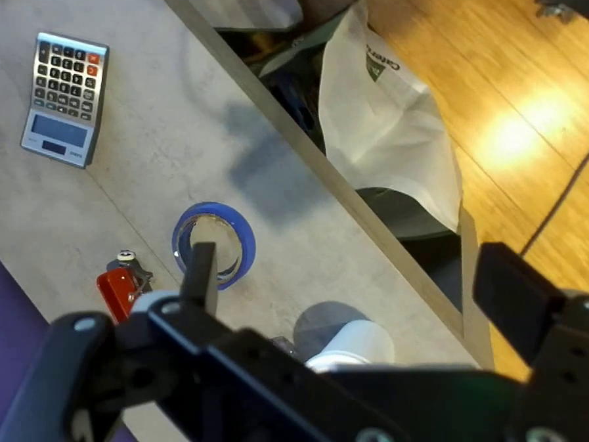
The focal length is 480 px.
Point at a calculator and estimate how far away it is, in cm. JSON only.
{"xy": [69, 65], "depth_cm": 56.7}
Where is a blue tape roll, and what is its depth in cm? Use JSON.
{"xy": [215, 209], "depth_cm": 52.7}
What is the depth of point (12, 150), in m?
0.645
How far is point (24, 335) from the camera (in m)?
0.658
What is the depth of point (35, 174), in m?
0.638
